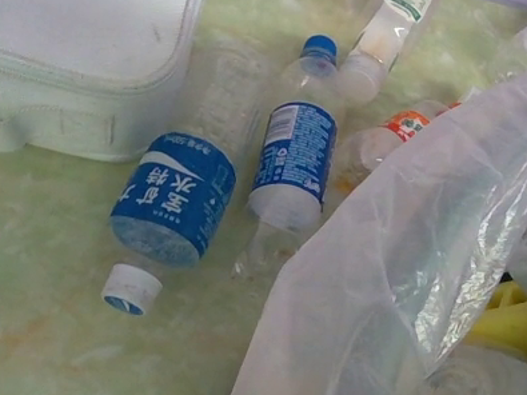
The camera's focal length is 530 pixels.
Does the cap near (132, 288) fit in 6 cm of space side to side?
Yes.
